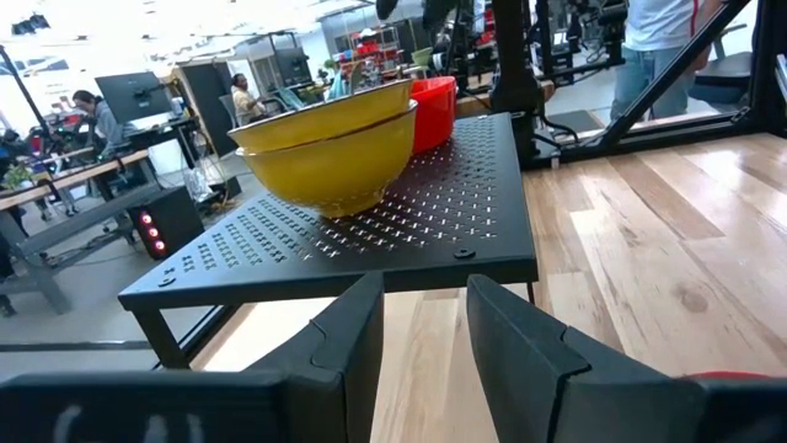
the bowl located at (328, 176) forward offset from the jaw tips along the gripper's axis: 13.0 cm.
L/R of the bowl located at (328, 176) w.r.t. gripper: Left.
